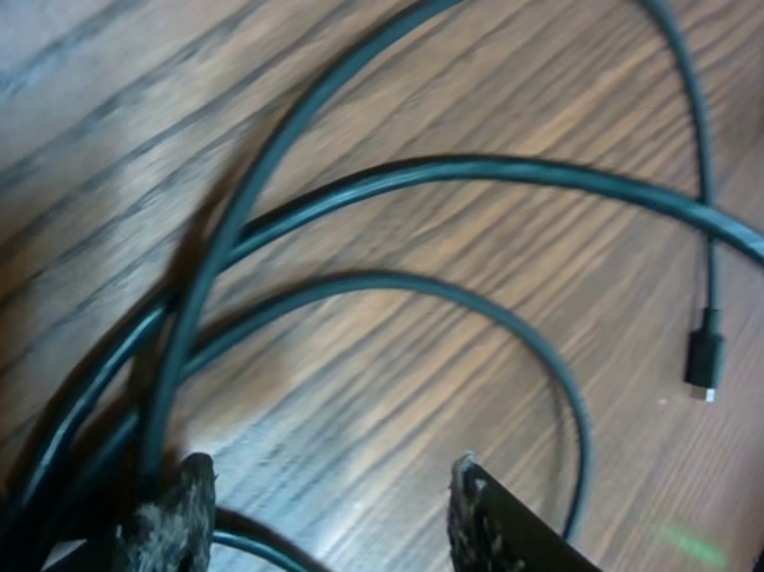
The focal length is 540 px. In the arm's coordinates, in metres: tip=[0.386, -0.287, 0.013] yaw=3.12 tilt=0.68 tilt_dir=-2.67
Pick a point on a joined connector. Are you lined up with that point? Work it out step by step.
Joined connector: pixel (704, 369)
Going straight down, the gripper lands at: (277, 444)
Gap right in the picture ≈ 0.203 m
Gap up in the picture ≈ -0.017 m (measured parallel to the ground, though from here the point appears above the landing spot)
Picture right, in the arm's axes = (cos(yaw), sin(yaw)) = (cos(3.12), sin(3.12)) = (-1.000, 0.022)
Picture up, in the arm's axes = (-sin(yaw), cos(yaw)) = (-0.022, -1.000)
Move = gap right × picture right + gap up × picture up = 0.203 × (-1.000, 0.022) + (-0.017) × (-0.022, -1.000) = (-0.203, 0.021) m
Target = tip + move = (0.386, -0.287) + (-0.203, 0.021) = (0.183, -0.266) m
Length of the move = √((-0.203)² + 0.021²) = 0.204 m
Lined up (within 0.02 m)? 0.204 ≥ 0.02, so no
